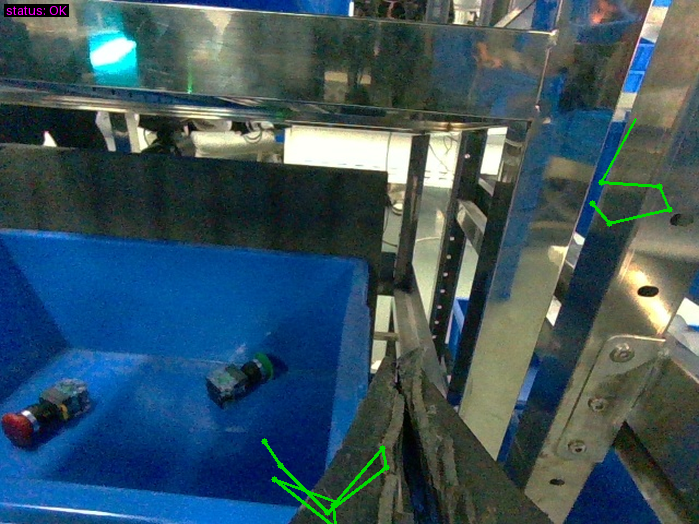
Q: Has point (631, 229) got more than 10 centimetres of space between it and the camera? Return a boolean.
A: True
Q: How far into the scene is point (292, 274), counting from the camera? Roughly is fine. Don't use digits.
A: Fifty-two centimetres
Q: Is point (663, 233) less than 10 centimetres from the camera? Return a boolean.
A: False
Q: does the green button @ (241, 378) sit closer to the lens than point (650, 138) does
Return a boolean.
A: False
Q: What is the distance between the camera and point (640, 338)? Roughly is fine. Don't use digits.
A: Thirty centimetres
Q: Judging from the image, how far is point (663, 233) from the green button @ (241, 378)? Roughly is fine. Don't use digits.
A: Forty-three centimetres
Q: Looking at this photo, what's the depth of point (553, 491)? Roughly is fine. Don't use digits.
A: Thirty-nine centimetres
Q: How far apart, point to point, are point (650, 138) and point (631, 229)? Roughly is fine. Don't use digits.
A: Five centimetres
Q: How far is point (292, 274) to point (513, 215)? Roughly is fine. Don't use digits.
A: Thirty-three centimetres
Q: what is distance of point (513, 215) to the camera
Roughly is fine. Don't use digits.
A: Twenty-four centimetres
